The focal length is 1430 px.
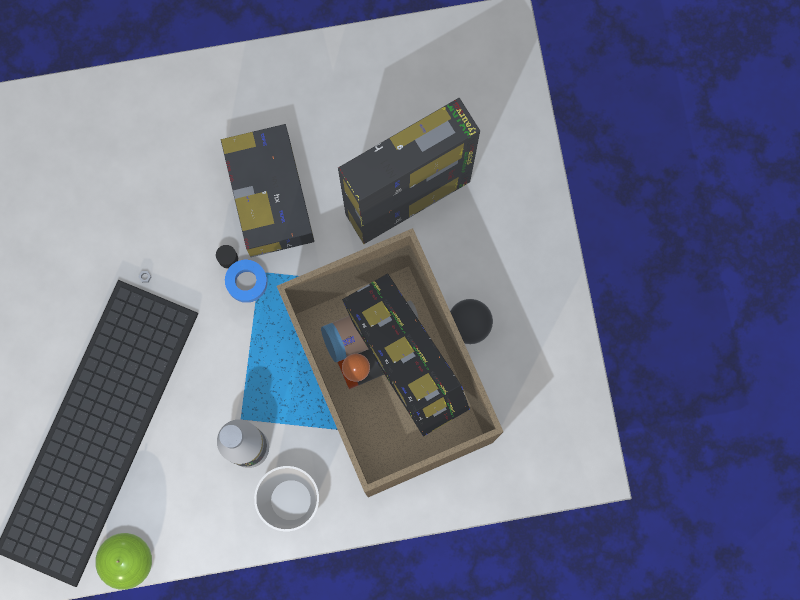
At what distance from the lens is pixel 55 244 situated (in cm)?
215.5

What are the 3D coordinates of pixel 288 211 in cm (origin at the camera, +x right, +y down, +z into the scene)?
(-16.4, -13.0, 209.7)

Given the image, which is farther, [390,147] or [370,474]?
[370,474]

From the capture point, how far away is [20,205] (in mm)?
2165

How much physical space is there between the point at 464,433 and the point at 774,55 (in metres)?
1.259

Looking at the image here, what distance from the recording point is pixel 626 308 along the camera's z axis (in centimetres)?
282.7

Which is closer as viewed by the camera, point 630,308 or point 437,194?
point 437,194

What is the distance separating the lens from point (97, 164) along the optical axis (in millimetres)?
2176

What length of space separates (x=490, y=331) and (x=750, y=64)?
1131 millimetres

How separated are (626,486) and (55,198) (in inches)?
37.71

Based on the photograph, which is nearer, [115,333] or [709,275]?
[115,333]

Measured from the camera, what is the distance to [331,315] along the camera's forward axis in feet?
6.999

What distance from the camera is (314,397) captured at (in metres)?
2.116

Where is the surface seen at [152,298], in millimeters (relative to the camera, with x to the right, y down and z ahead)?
(-368, -2, 2127)

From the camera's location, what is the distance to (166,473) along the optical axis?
6.884 feet

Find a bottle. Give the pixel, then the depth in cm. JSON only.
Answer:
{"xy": [242, 443], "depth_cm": 190.3}

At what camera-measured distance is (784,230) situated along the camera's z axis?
2854 mm

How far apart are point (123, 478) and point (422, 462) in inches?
18.92
